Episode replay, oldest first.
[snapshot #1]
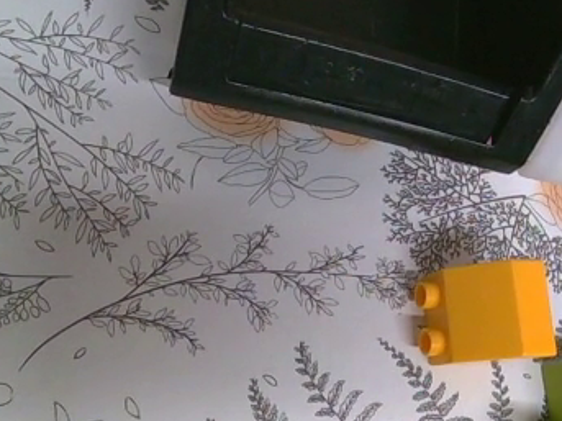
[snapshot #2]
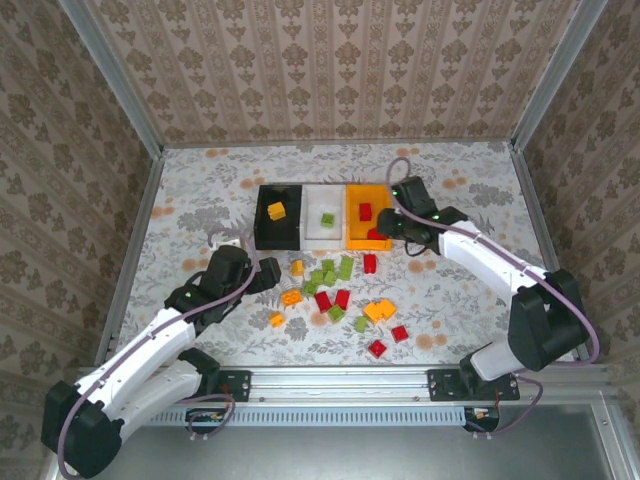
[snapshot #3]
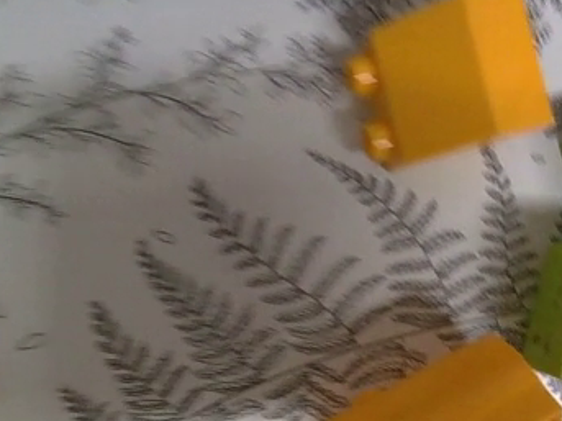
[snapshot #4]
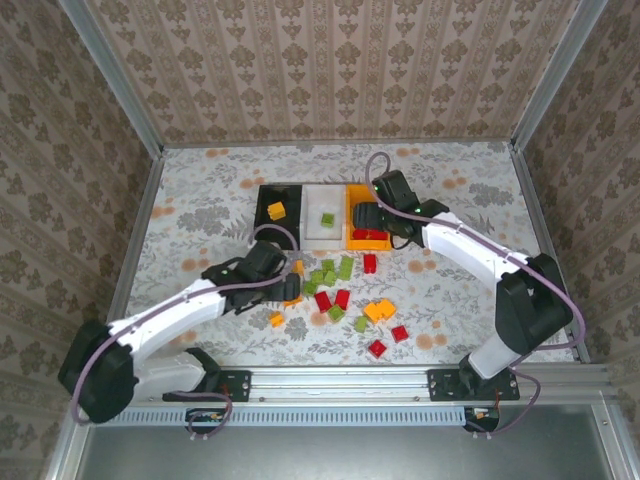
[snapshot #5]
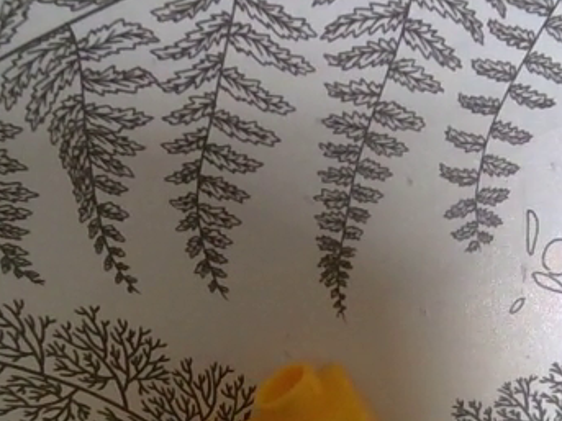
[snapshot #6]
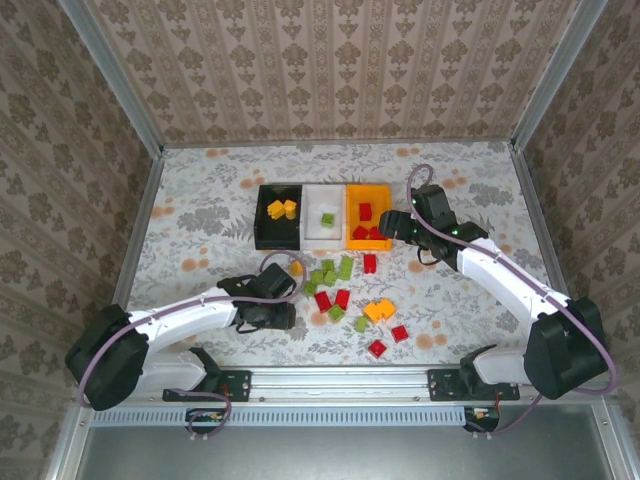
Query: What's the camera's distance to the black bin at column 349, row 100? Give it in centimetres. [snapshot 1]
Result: 19.9
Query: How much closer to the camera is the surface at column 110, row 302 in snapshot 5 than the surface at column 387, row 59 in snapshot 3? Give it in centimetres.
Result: 5.4
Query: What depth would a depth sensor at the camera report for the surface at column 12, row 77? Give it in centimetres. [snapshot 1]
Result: 20.6
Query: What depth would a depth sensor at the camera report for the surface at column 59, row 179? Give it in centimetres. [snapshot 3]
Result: 15.3
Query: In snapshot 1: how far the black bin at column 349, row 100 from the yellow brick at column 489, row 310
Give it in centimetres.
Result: 8.0
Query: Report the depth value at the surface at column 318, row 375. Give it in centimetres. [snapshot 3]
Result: 15.5
